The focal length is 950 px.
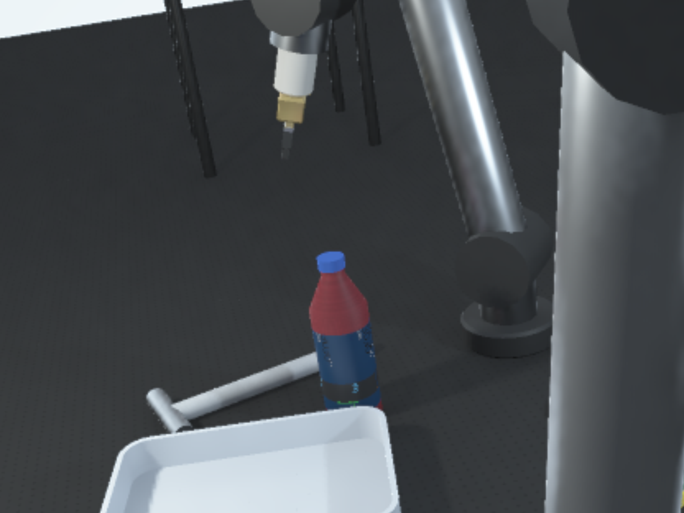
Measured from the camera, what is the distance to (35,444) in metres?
1.145

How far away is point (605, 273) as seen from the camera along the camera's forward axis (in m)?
0.490

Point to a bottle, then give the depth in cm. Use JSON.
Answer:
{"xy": [342, 339], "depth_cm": 103.7}

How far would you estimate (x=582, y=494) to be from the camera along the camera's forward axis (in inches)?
21.50

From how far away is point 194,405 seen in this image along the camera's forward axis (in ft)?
3.726

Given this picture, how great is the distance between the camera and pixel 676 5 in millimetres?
416

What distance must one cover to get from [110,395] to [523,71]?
1781 mm

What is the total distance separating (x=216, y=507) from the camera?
3.182ft

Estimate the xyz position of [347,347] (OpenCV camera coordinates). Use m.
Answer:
(0.006, 0.101, 1.041)

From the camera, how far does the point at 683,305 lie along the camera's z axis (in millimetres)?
496

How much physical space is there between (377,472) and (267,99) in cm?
193.3

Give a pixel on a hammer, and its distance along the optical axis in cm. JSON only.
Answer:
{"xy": [227, 395], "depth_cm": 115.1}

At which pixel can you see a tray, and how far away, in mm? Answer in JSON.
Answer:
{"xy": [247, 500], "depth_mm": 973}

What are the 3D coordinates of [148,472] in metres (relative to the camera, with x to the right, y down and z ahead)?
(-0.214, 0.240, 1.047)

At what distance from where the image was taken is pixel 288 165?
2.112 m
